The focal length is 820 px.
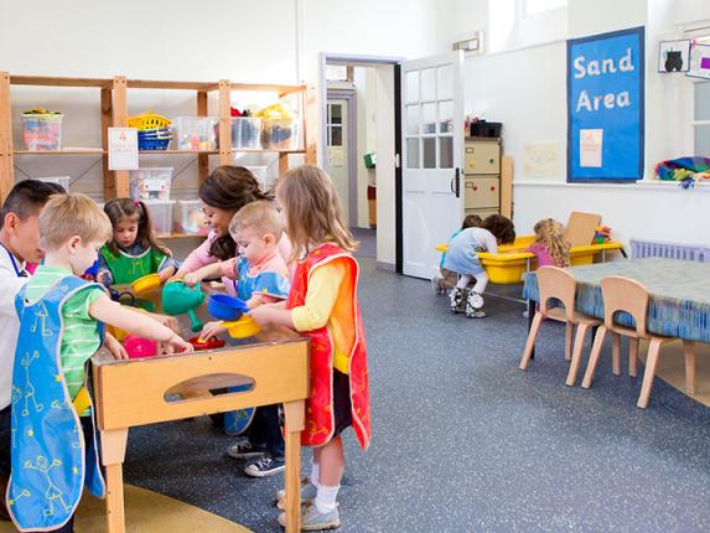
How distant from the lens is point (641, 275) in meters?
4.46

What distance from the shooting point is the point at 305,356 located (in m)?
2.45

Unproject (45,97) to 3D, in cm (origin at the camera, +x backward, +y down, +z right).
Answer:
(-591, -125, -229)

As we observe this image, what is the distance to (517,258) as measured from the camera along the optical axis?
5.88 m

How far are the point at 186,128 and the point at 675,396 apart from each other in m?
3.79

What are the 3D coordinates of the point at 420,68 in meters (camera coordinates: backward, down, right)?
(-7.54, -1.81, 0.60)

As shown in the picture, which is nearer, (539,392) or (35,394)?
(35,394)

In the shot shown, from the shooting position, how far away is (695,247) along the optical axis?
5.98 meters

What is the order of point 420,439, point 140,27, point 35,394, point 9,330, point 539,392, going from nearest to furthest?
point 35,394 → point 9,330 → point 420,439 → point 539,392 → point 140,27

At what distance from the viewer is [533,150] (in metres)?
7.44

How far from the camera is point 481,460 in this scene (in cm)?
330

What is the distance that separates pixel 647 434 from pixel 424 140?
4.50 metres

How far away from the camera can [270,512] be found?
9.19 ft

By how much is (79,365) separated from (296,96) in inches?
190

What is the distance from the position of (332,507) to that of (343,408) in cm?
34

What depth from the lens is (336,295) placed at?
98.1 inches

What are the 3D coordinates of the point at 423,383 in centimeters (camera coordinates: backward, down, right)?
(-438, 62, 36)

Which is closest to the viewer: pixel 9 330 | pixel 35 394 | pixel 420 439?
pixel 35 394

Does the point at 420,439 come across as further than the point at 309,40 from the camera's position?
No

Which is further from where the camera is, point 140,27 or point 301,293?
point 140,27

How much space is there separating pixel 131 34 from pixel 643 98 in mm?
3972

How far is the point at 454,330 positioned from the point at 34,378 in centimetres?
381

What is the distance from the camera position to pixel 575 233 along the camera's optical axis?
6865 millimetres
